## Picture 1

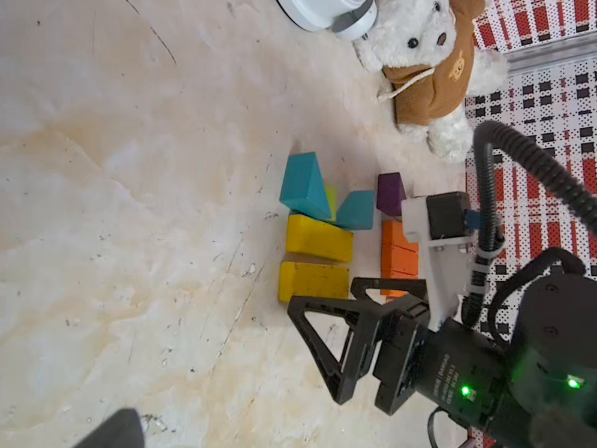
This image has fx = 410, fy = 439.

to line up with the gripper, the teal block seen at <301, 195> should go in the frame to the right.
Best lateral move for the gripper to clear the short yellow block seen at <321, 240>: right.
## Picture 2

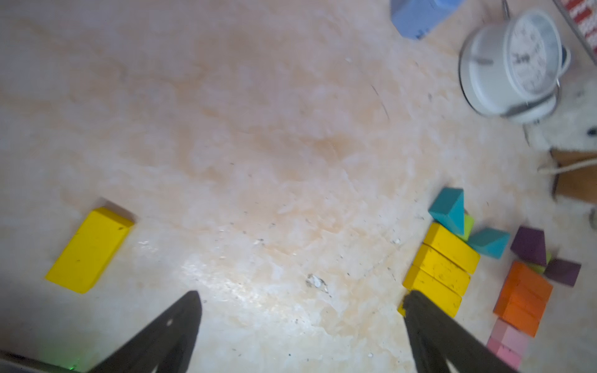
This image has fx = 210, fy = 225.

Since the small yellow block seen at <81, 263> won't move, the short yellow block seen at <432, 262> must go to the left in the image to meet it.
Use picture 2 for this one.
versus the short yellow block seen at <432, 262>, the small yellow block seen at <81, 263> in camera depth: closer
